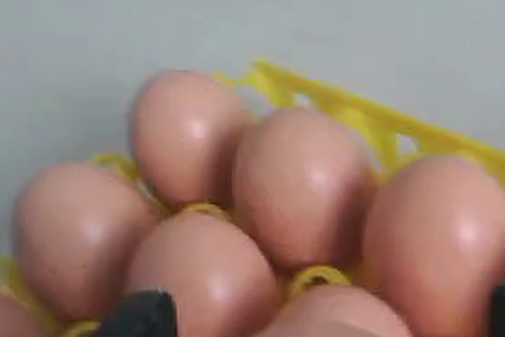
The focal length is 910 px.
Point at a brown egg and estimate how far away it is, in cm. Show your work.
Location: (83, 220)
Edge pixels: (42, 299), (108, 169)
Size in the image = sqrt((108 - 42)^2 + (299 - 169)^2) = 146 px
True size ≈ 4.1 cm
Distance from the camera = focal length * true size / size in the image = 910 * 4.1 / 146 = 25.6 cm
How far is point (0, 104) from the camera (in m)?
0.419
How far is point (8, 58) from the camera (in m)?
0.443
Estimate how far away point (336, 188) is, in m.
0.249
